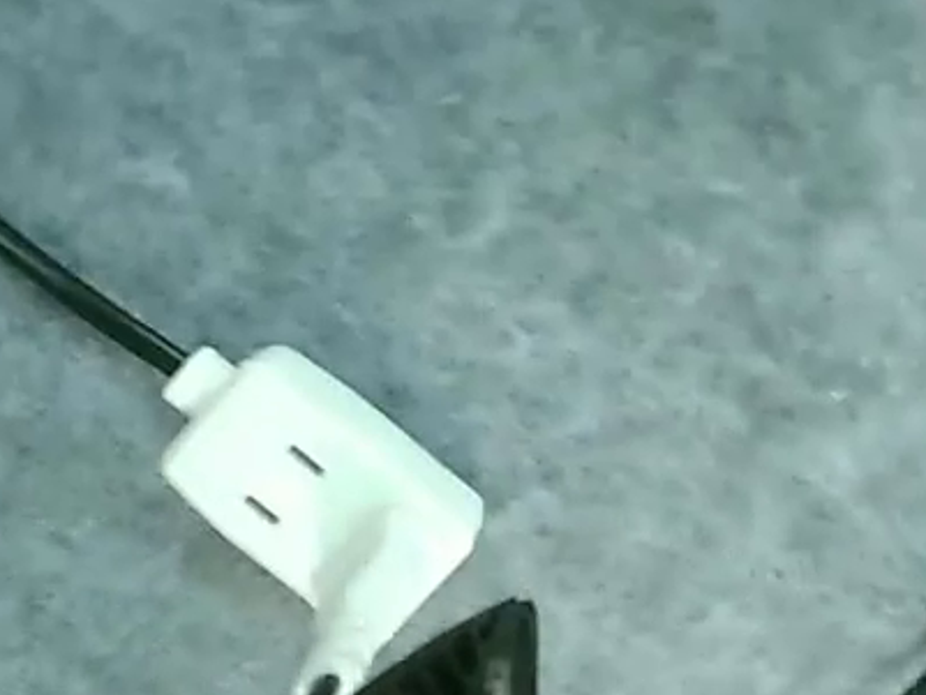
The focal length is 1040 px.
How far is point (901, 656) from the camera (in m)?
0.21
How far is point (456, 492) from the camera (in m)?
0.18
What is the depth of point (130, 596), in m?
0.20
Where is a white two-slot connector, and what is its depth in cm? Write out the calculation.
Pixel: (319, 495)
Edge pixels: (185, 429), (410, 617)
Span in pixels = √((410 - 185)² + (617 - 429)²) = 293 px
Physical span ≈ 4.8 cm
Depth = focal length × physical span / span in pixels = 1040 × 4.8 / 293 = 17.0 cm
